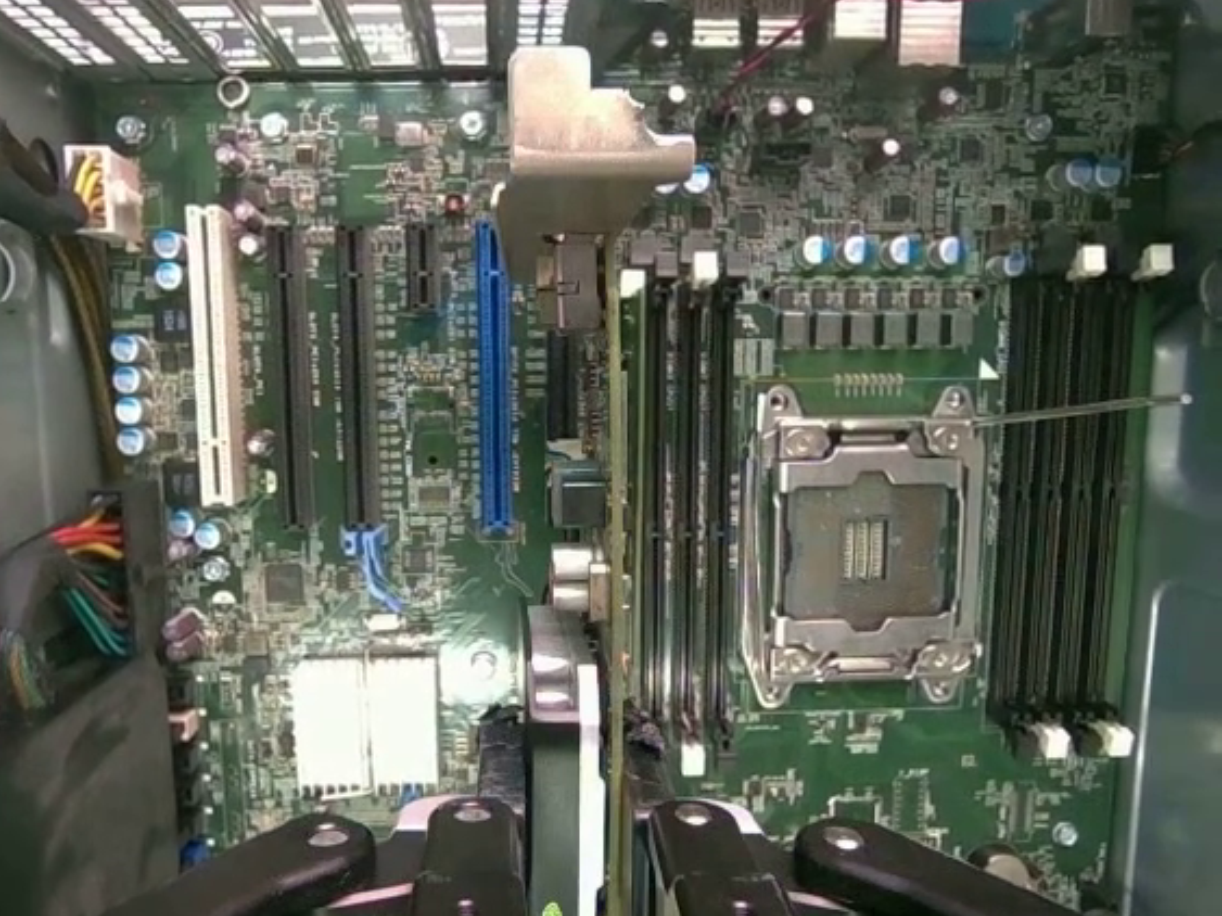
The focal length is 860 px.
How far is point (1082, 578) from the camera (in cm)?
27.2
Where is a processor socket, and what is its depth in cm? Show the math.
Location: (862, 506)
Endpoints: (860, 677), (864, 416)
Size in the image = √((864 − 860)² + (677 − 416)²) = 261 px
Physical size ≈ 8.3 cm
Distance = focal length × physical size / size in the image = 860 × 8.3 / 261 = 27.3 cm
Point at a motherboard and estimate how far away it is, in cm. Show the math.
Location: (897, 257)
Endpoints: (173, 515), (1135, 466)
Size in the image = √((1135 − 173)² + (515 − 466)²) = 963 px
Physical size ≈ 30.1 cm
Distance = focal length × physical size / size in the image = 860 × 30.1 / 963 = 26.9 cm
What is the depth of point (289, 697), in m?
0.270
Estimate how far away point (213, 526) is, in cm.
25.7
